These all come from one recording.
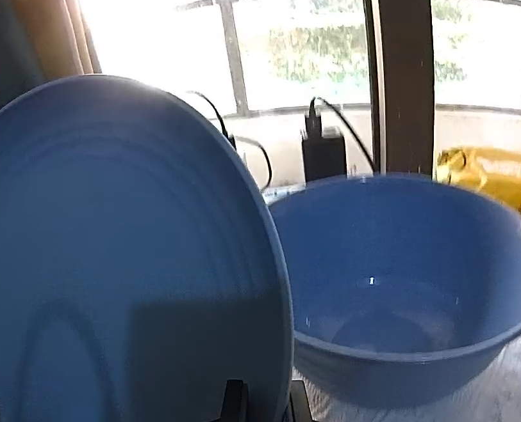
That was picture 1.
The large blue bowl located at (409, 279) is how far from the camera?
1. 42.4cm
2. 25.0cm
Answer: 2
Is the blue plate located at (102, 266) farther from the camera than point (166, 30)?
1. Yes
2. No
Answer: 2
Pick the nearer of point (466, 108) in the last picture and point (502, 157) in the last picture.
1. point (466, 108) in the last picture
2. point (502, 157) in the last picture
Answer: 2
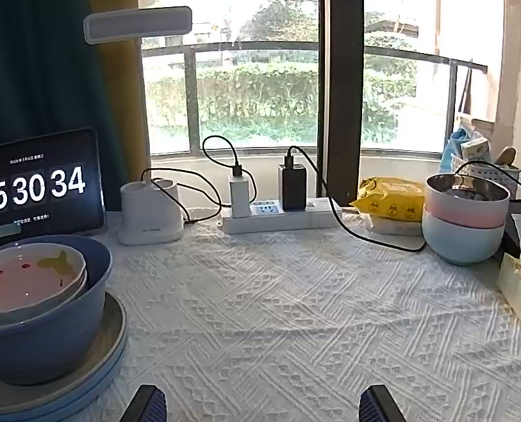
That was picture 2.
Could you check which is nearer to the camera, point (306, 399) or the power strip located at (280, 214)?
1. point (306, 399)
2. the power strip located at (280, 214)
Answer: 1
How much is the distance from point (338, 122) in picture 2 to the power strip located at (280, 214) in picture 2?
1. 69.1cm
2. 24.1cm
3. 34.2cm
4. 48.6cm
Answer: 2
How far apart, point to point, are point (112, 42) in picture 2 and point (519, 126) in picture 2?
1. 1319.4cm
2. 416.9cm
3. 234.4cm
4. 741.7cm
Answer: 3
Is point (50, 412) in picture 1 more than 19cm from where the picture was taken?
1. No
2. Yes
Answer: 1
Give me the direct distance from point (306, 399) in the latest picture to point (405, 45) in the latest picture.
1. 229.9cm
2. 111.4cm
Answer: 1
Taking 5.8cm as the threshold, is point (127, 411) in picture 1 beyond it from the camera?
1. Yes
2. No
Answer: 1
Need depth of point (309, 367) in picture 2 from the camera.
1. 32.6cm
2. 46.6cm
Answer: 1
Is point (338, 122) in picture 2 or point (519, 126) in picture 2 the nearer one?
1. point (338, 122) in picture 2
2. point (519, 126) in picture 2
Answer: 1
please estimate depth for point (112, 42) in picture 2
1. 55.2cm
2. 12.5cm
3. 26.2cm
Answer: 1
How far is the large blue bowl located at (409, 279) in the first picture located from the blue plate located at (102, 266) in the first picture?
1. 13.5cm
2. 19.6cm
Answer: 2
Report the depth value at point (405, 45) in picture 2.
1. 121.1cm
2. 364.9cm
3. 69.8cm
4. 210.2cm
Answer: 4
